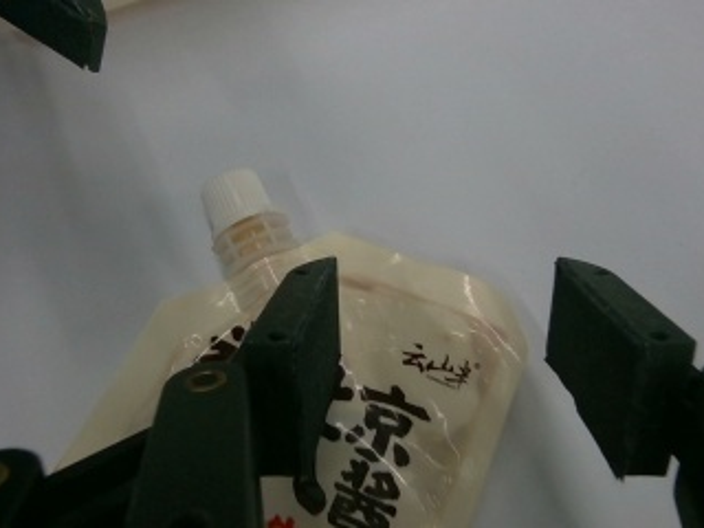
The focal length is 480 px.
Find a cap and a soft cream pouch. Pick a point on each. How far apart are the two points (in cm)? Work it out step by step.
Cap: pixel (236, 201), depth: about 13.9 cm
Soft cream pouch: pixel (434, 346), depth: about 12.1 cm
Difference in the image plane: about 6.9 cm
Depth difference = 13.9 - 12.1 = 1.8 cm
Total distance = sqrt(difference in the image plane^2 + depth difference^2) = sqrt(6.9^2 + 1.8^2) = 7.1 cm
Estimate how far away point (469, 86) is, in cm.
16.6
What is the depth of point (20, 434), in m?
0.116
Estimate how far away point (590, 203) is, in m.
0.148
